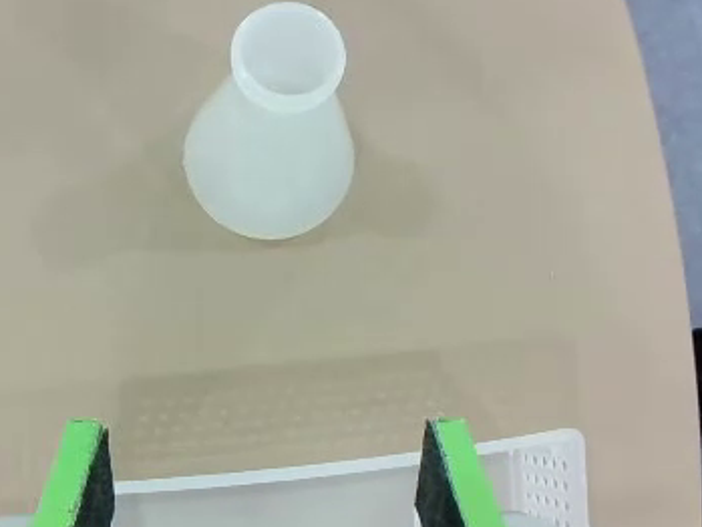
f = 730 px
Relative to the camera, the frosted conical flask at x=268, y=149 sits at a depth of 0.337 m.
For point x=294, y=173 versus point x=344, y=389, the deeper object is point x=344, y=389.
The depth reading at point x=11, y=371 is 0.407 m.
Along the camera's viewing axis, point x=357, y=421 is 0.440 m out.
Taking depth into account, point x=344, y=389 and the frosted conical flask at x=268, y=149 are 0.170 m apart.
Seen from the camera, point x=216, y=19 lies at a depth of 0.464 m.
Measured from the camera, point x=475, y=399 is 0.455 m away.
